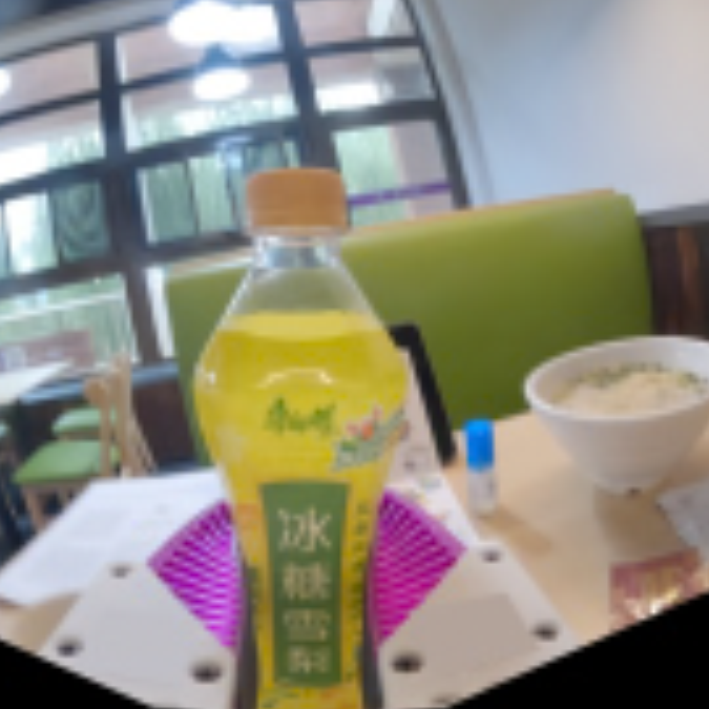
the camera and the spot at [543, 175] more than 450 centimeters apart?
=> no
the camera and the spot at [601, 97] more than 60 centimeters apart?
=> yes
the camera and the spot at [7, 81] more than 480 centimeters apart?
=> no
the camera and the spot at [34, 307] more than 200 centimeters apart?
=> yes
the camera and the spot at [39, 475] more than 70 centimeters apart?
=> yes
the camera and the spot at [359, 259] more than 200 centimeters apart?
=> no
